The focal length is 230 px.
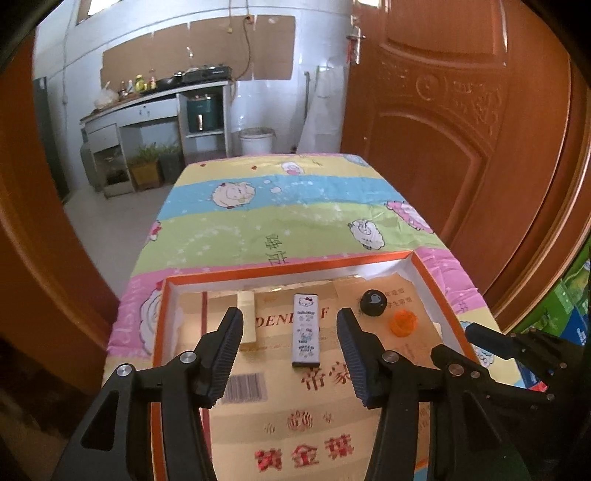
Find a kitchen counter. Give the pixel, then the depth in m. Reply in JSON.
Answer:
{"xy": [155, 107], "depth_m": 1.102}

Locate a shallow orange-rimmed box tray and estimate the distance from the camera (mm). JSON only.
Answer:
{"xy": [288, 272], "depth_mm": 244}

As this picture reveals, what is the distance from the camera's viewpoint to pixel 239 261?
28.6cm

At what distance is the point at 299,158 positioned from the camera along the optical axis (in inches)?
21.96

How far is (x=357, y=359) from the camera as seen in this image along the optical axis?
0.266 ft

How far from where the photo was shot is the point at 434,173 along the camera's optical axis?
0.563m

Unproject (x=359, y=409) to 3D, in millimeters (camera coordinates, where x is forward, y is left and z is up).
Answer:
(155, -58, -134)

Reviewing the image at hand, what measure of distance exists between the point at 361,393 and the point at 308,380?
12.4 cm

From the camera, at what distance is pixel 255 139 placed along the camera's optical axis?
151.2 centimetres

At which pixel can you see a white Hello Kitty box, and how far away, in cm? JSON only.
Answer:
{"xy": [306, 329], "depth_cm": 20.5}

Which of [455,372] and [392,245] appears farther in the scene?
[392,245]

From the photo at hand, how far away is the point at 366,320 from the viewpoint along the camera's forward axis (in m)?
0.226

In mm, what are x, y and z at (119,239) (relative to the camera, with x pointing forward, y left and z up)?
(1103, 1048, 79)

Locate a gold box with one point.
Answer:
(246, 322)

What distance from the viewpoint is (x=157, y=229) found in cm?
33.6

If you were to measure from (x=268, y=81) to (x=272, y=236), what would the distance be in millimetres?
1895

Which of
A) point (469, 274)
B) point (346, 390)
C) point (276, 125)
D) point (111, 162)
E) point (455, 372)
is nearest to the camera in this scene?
point (455, 372)

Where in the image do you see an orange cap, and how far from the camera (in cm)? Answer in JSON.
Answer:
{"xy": [403, 324], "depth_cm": 21.0}

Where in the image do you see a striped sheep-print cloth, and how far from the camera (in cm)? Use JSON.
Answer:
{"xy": [280, 214], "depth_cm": 36.3}

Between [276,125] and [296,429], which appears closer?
[296,429]

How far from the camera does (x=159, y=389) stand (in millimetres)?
61

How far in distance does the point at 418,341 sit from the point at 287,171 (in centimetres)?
43.0

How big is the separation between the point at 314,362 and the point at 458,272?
0.876 feet
